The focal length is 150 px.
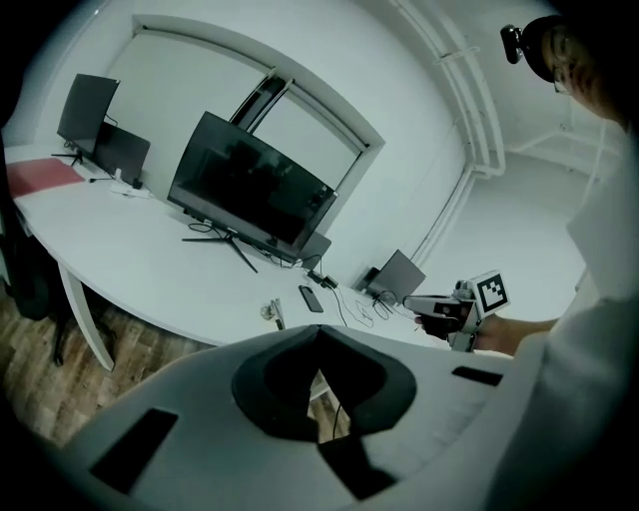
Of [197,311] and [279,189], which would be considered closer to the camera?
[197,311]

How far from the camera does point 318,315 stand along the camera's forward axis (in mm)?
612

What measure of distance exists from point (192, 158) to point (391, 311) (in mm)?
1662

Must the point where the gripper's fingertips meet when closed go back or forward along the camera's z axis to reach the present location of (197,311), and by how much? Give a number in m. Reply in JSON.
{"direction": "forward", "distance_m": 0.194}

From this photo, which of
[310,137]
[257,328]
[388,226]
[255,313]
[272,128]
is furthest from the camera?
[388,226]

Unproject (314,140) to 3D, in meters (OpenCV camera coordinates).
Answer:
(-0.023, -0.773, 0.885)

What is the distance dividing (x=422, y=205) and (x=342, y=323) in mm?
1344

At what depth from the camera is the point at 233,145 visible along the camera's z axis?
0.426 m

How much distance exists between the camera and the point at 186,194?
45.1 centimetres

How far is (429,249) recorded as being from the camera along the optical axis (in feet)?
4.731

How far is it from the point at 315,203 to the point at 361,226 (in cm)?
57.9

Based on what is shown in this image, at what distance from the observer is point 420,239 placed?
4.790 feet

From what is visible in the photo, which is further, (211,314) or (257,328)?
(257,328)

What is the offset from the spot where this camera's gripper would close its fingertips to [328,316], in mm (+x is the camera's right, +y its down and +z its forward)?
(44, 233, 541)

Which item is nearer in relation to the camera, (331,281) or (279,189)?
(279,189)

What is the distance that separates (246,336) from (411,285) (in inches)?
55.60

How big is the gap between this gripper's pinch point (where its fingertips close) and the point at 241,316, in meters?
0.376

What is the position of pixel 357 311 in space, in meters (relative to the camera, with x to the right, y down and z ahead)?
(0.248, 0.357, 0.873)

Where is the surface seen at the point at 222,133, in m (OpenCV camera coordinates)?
(-0.335, -0.425, 0.394)

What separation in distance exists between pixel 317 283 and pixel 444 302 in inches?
27.35

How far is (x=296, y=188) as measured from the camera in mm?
561

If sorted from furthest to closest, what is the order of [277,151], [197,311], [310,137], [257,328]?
[310,137], [277,151], [257,328], [197,311]

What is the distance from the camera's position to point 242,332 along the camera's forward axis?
34.4 cm

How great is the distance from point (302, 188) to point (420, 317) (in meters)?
0.567

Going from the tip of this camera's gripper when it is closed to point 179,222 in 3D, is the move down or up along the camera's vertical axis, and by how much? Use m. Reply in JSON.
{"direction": "up", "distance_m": 0.197}

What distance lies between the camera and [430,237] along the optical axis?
1437mm

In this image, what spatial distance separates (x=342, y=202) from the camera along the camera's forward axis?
977mm
